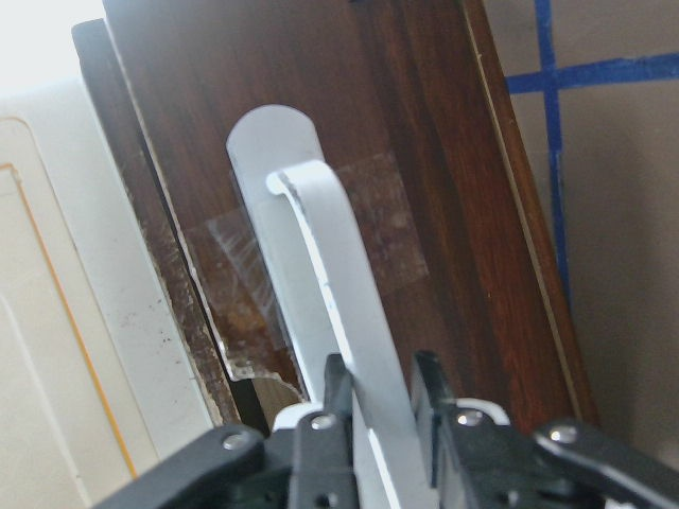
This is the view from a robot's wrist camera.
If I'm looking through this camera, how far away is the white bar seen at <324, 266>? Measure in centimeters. 13.5 cm
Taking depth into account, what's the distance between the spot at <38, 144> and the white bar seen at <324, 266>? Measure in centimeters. 15.8 cm
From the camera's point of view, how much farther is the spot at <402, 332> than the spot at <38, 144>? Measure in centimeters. 4.9 cm
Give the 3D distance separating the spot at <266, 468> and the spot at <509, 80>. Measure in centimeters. 24.6 cm
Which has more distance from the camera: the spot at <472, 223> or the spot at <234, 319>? The spot at <472, 223>
